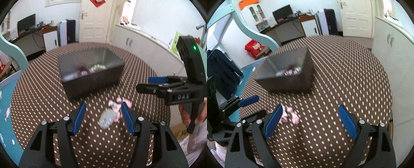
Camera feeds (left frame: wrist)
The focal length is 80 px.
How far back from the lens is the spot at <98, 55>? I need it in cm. 23.1
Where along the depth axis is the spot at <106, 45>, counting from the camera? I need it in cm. 40.3
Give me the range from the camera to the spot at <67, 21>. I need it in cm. 103.9
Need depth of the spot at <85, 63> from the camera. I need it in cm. 22.6
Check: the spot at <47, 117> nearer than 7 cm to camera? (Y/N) N.
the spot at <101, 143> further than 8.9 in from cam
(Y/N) N.
